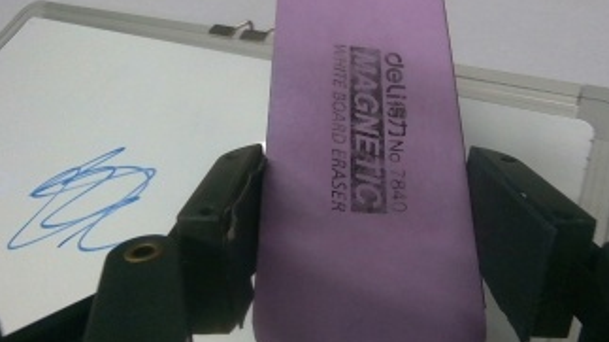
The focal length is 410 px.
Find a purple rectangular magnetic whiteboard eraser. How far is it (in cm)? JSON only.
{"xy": [370, 286], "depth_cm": 8.4}
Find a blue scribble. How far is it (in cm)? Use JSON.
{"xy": [89, 182], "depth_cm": 23.2}
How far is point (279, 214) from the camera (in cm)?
8.9
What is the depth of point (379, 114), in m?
0.098
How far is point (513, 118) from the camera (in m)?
0.180
